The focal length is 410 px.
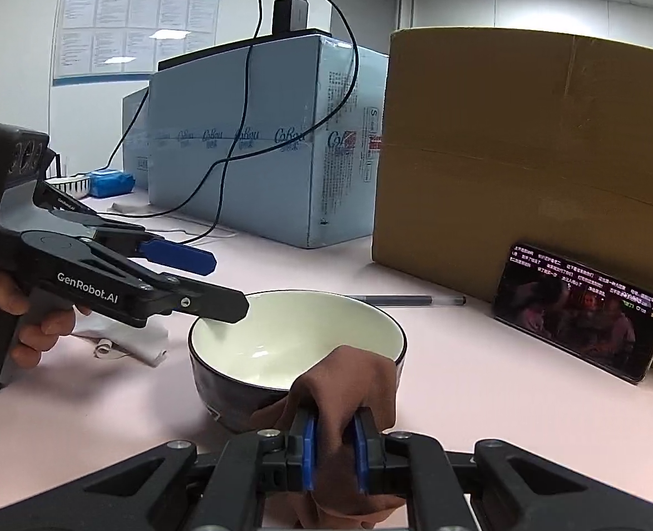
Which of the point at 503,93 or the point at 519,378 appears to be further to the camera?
the point at 503,93

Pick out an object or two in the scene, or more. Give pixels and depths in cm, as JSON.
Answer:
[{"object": "large cardboard box", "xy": [572, 187], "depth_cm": 31.7}, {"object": "bowl", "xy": [296, 349], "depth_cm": 26.2}, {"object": "brown cloth", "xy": [349, 388], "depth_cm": 12.2}, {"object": "pale pink table", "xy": [528, 421], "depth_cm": 22.4}]

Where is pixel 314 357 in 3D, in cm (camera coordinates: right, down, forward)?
(-0.8, 5.8, 26.1)

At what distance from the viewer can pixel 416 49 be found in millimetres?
393

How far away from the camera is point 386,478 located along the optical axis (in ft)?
0.277

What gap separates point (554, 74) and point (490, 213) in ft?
0.494

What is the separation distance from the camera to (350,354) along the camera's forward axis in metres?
0.133

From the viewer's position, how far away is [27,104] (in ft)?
6.058

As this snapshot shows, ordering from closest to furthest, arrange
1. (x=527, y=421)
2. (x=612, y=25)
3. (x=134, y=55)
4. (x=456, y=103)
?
(x=527, y=421) → (x=456, y=103) → (x=134, y=55) → (x=612, y=25)

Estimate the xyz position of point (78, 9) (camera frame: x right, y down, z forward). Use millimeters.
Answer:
(-1502, -1628, 1854)

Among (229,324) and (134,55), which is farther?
(134,55)

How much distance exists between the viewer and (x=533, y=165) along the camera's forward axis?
33.8 cm

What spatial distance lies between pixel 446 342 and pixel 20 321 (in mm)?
309

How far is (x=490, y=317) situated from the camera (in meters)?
0.367

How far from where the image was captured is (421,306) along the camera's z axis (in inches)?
15.02

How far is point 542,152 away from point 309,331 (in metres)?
0.259

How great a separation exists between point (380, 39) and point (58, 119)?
3158 millimetres

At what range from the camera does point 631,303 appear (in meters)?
0.272
